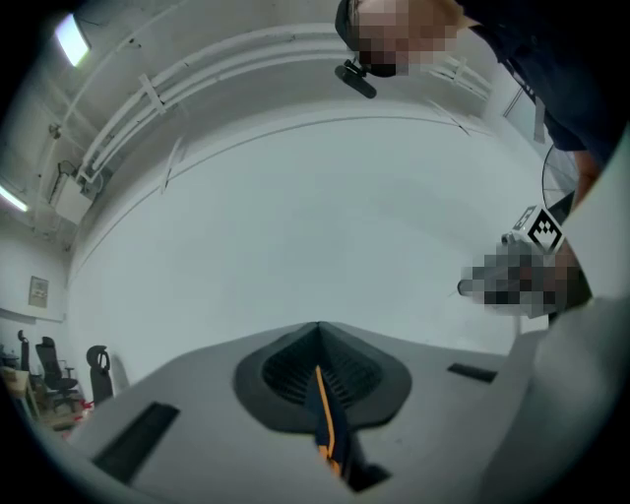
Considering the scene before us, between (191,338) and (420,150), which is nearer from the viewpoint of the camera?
(191,338)

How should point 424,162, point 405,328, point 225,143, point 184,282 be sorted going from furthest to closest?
point 225,143 > point 424,162 > point 184,282 > point 405,328

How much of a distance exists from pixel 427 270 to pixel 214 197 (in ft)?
3.114

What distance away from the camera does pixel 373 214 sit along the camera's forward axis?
532 mm

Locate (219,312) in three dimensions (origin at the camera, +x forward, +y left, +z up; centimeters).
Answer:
(44.0, 34.6, -21.9)

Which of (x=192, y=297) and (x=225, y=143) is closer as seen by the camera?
(x=192, y=297)

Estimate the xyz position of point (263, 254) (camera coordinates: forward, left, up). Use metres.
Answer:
(0.499, 0.191, -0.016)

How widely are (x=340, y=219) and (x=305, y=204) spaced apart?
0.476 ft

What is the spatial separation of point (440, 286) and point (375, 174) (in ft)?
1.733

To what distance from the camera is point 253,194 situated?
58.5 centimetres

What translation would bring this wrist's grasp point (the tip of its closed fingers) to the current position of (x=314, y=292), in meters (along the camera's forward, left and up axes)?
(0.343, 0.019, -0.081)

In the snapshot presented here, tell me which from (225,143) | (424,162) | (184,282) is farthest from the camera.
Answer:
(225,143)

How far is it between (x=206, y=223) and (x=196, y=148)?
0.759 metres

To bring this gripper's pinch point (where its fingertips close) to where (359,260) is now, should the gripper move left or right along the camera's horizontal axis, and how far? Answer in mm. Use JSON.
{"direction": "right", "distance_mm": 130}

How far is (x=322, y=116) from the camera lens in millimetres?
784

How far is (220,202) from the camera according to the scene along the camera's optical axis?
1.922ft

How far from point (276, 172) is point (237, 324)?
0.634 metres

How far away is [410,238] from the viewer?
19.52 inches

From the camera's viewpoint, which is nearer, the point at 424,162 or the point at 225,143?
the point at 424,162

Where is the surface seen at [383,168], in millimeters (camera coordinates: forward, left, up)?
(609, -304, 379)

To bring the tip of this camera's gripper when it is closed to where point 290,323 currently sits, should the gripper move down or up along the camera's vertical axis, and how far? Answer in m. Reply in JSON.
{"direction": "down", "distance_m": 0.173}

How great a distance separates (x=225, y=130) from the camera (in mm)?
803

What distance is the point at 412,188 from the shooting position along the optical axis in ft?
1.870

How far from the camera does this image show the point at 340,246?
49.7 centimetres

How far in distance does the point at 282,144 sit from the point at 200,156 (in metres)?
0.572

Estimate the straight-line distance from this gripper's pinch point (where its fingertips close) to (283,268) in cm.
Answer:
39.1

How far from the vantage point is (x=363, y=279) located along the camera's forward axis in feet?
1.508
